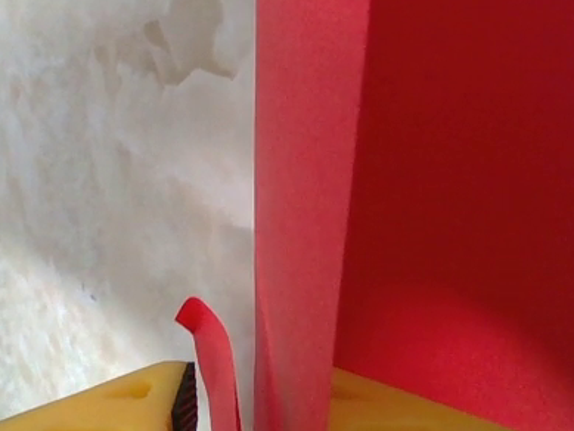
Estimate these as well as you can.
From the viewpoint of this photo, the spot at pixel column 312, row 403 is 7 cm away.
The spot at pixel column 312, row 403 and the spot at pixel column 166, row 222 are 13 cm apart.
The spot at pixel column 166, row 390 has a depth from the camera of 8 cm.
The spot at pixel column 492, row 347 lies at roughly 11 cm from the camera.
